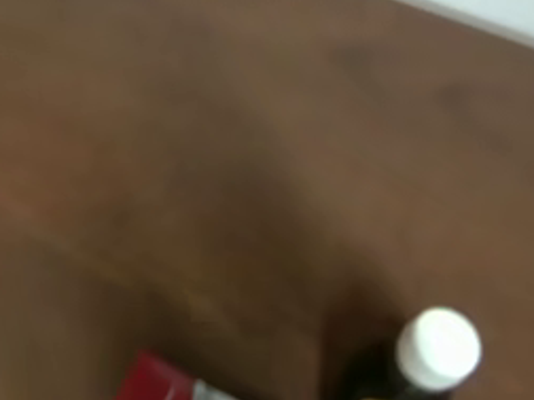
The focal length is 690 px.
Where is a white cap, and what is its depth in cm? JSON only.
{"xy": [439, 350], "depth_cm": 28.9}
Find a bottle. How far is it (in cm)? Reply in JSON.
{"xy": [401, 379], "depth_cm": 30.4}
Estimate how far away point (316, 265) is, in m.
0.433
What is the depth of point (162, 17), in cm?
55.6
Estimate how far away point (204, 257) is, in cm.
42.6
